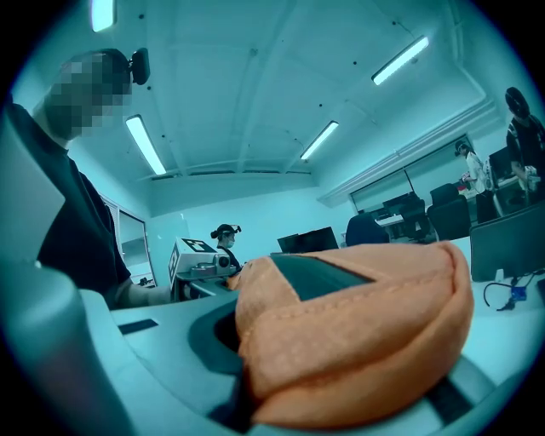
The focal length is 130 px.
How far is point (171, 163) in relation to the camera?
2.372 metres

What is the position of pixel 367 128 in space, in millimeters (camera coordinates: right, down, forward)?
(2225, -2217, 2320)

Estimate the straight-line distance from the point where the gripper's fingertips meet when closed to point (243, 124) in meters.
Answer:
2.811

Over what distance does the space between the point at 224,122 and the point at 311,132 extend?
1.957 m

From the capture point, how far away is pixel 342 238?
11.835 feet

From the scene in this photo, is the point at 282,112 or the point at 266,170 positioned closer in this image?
the point at 282,112

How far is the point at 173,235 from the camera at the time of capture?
2.352 metres

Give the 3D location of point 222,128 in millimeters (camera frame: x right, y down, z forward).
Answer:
(-988, -1753, 2058)

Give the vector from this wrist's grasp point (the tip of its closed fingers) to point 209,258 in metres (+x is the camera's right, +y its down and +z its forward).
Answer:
(-0.096, 0.007, 0.079)

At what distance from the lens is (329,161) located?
139.56 inches

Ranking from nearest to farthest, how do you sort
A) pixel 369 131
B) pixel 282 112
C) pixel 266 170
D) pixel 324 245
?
pixel 324 245
pixel 282 112
pixel 369 131
pixel 266 170

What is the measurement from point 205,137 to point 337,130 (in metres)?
3.023

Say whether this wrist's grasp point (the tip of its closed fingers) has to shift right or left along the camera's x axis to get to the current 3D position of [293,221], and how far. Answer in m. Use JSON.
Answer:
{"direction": "right", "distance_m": 0.498}

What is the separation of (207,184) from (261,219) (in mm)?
1623

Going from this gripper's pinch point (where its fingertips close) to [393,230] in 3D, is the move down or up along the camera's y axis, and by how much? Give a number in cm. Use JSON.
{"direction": "down", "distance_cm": 20.0}

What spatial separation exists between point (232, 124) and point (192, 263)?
274.0 centimetres

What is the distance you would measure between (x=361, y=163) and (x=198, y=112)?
365.5 centimetres

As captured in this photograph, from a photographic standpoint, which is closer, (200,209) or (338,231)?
(200,209)

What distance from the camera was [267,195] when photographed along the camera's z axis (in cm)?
339.5

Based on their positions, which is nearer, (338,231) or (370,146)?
(370,146)

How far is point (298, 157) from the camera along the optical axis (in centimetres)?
308.8

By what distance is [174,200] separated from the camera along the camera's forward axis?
2.574m

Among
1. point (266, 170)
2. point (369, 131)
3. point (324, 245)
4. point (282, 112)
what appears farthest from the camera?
point (266, 170)

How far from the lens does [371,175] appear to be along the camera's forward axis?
8.762 ft

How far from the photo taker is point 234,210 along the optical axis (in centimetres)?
298.4

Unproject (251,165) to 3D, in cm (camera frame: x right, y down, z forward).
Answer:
(-64.7, -153.5, 343.7)

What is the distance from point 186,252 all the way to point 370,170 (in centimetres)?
348.3
